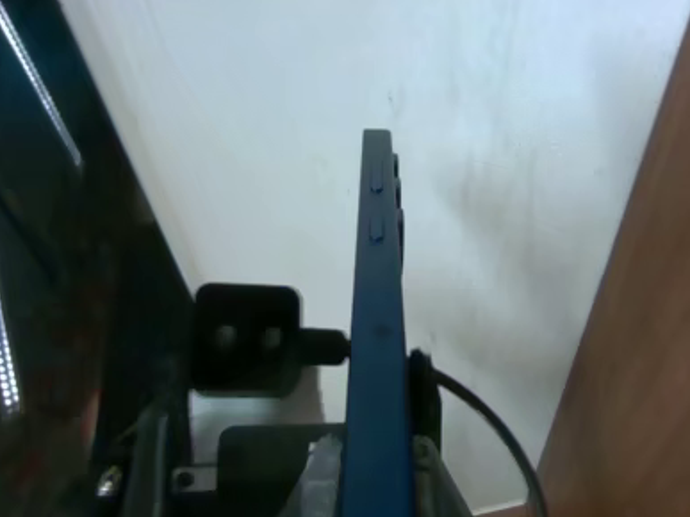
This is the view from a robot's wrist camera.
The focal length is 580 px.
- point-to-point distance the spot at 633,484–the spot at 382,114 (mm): 437
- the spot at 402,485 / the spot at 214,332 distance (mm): 161
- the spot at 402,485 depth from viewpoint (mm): 73
